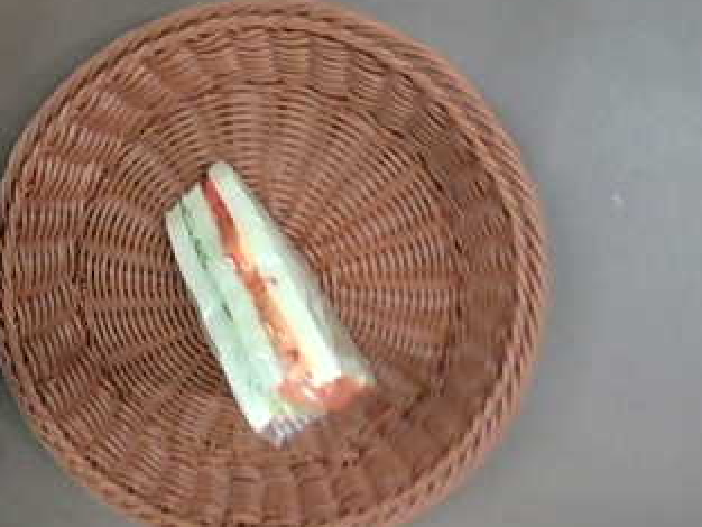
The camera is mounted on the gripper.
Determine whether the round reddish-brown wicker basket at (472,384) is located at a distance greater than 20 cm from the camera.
Yes
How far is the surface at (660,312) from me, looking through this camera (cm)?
About 51.7 cm
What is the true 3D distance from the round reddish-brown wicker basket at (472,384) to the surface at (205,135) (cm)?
About 19.9 cm
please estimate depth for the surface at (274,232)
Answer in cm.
About 44.4 cm
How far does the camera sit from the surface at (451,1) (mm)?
About 492 mm
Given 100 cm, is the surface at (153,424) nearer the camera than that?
Yes
